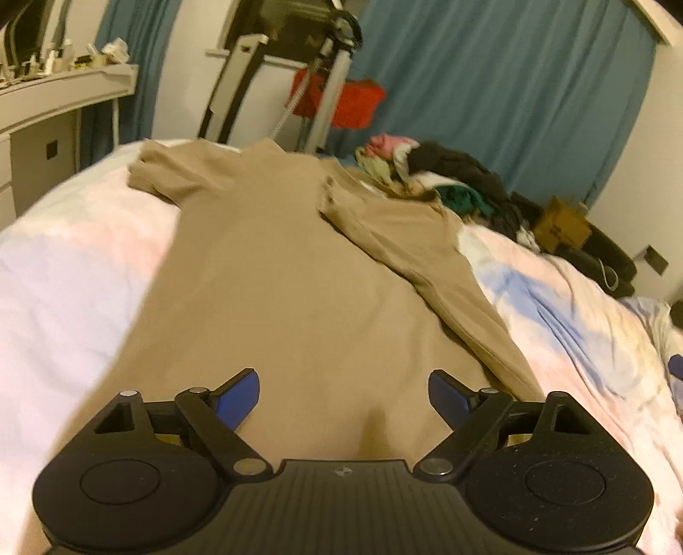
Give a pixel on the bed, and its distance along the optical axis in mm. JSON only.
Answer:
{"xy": [568, 307], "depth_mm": 502}

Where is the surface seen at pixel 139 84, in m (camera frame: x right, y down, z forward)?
(-0.994, -1.038, 1.059)

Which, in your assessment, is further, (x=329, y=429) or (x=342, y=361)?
(x=342, y=361)

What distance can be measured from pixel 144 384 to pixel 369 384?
0.16 meters

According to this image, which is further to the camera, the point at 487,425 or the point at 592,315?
the point at 592,315

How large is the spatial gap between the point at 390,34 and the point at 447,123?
1.681 feet

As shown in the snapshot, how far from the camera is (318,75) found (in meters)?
0.86

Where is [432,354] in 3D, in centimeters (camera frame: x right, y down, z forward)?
(8.1, 5.2, 27.8)

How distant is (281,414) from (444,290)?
0.24 m

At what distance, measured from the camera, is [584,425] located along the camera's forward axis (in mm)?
65

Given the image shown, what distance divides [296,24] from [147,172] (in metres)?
1.45

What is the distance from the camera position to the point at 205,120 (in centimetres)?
109.2

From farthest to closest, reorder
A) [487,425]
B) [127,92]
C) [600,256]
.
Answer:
1. [600,256]
2. [127,92]
3. [487,425]

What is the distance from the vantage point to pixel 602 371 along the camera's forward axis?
0.39 meters

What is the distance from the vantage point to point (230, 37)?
1108mm

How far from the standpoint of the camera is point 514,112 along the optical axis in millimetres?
1232

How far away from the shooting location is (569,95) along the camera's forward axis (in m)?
1.11

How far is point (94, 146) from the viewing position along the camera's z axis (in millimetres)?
1153

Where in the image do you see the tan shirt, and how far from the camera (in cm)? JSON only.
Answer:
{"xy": [278, 273], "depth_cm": 28.4}
